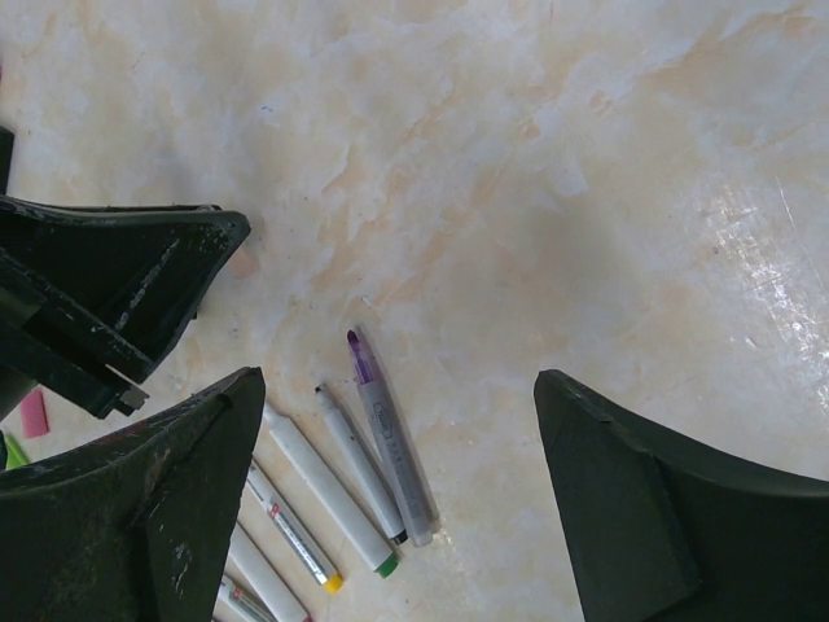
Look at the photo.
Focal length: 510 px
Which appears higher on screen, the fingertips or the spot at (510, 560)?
The fingertips.

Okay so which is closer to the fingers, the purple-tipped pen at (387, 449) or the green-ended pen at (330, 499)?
The purple-tipped pen.

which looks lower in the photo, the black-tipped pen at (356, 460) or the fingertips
The black-tipped pen at (356, 460).

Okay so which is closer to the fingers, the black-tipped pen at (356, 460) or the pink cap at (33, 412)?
The black-tipped pen.

